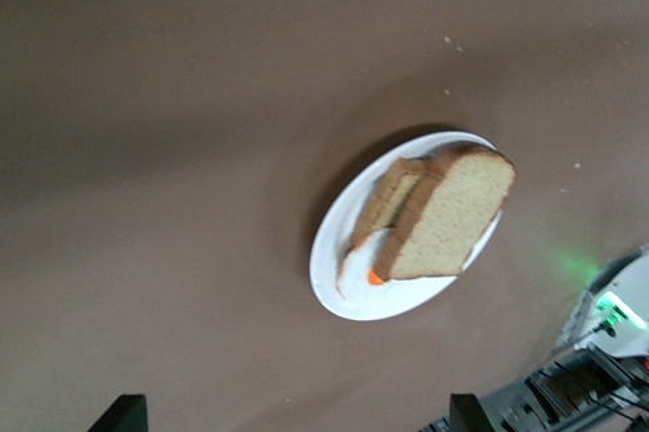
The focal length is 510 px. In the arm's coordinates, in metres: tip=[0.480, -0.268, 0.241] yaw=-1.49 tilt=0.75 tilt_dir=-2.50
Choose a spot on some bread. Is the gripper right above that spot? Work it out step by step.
Bread: at (453, 204)
Spot straight below the gripper: (149, 101)
Error right in the image ≈ 0.215 m
Error up in the image ≈ -0.129 m
Image right, in the arm's axes = (cos(yaw), sin(yaw)) = (cos(-1.49), sin(-1.49)) = (0.081, -0.997)
Image up, in the arm's axes = (-sin(yaw), cos(yaw)) = (0.997, 0.081)
Move = error right × image right + error up × image up = 0.215 × (0.081, -0.997) + (-0.129) × (0.997, 0.081) = (-0.111, -0.225) m
New position = tip + move = (0.480, -0.268) + (-0.111, -0.225) = (0.369, -0.493) m
Distance to move = √((-0.111)² + (-0.225)²) = 0.251 m
Lined up (within 0.02 m)? 0.251 ≥ 0.02, so no
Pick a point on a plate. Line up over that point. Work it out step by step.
Plate: at (395, 298)
Spot straight below the gripper: (149, 101)
Error right in the image ≈ 0.182 m
Error up in the image ≈ -0.262 m
Image right, in the arm's axes = (cos(yaw), sin(yaw)) = (cos(-1.49), sin(-1.49)) = (0.081, -0.997)
Image up, in the arm's axes = (-sin(yaw), cos(yaw)) = (0.997, 0.081)
Move = error right × image right + error up × image up = 0.182 × (0.081, -0.997) + (-0.262) × (0.997, 0.081) = (-0.246, -0.203) m
New position = tip + move = (0.480, -0.268) + (-0.246, -0.203) = (0.234, -0.471) m
Distance to move = √((-0.246)² + (-0.203)²) = 0.319 m
Lined up already (within 0.02 m)? 0.319 ≥ 0.02, so no
